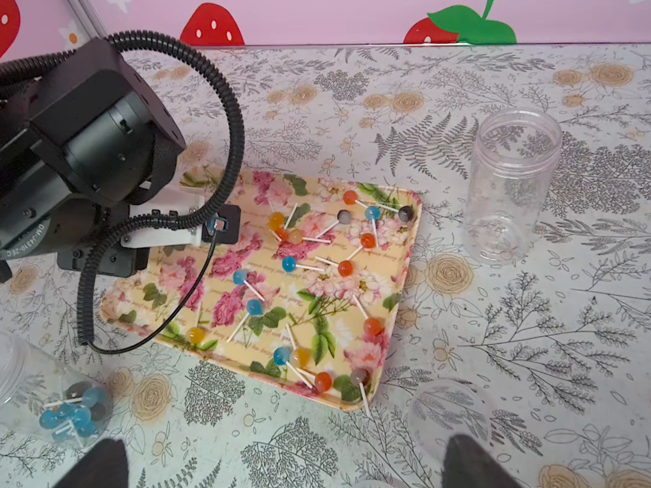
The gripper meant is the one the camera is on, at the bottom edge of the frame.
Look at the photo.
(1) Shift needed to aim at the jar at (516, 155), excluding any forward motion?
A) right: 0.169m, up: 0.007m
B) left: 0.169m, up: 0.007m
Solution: A
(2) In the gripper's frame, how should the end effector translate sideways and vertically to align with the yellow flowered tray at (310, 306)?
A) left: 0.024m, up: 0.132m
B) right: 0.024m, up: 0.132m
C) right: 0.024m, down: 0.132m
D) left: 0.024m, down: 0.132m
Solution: C
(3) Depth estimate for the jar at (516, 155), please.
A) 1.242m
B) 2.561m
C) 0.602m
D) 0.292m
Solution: D
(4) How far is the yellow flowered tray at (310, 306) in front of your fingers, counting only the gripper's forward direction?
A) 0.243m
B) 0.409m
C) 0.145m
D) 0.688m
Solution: A
